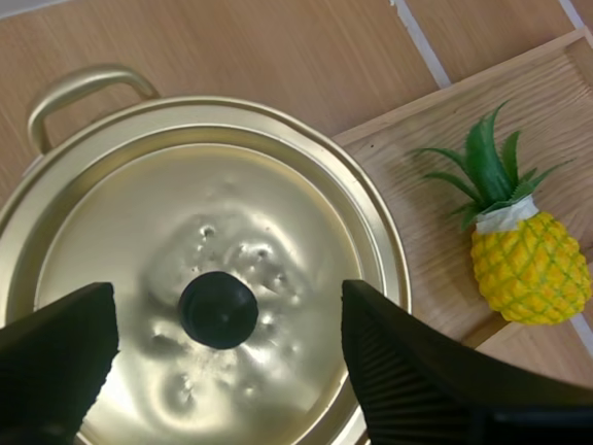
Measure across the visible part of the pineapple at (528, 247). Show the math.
True span: about 11.9 cm
Edge pixels: (472, 127), (563, 320)
Apparent span = sqrt((563 - 472)^2 + (320 - 127)^2) = 213 px
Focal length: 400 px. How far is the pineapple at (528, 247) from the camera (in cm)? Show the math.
Depth = focal length * true span / apparent span = 400 * 11.9 / 213 = 22.3 cm
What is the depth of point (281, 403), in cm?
15.7
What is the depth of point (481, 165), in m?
0.23
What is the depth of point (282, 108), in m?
0.26
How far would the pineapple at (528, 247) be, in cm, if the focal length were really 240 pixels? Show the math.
Depth = focal length * true span / apparent span = 240 * 11.9 / 213 = 13.4 cm
